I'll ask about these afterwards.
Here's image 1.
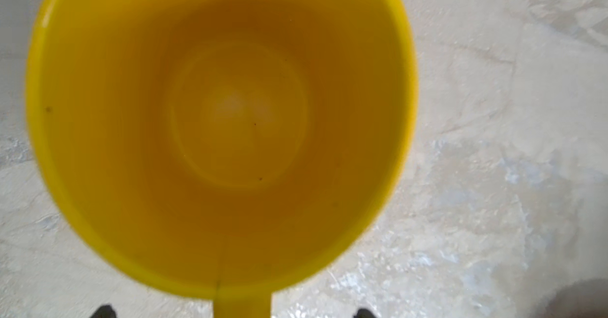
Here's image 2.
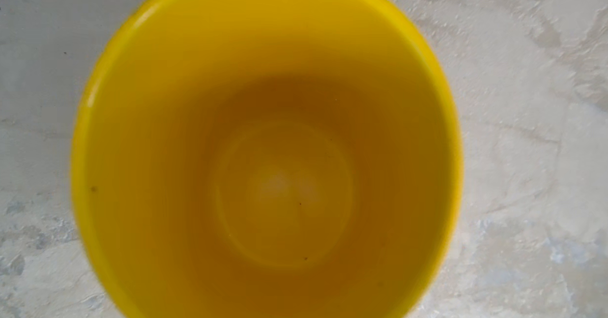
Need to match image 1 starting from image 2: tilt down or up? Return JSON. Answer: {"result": "down"}
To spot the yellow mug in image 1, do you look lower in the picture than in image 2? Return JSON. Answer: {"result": "no"}
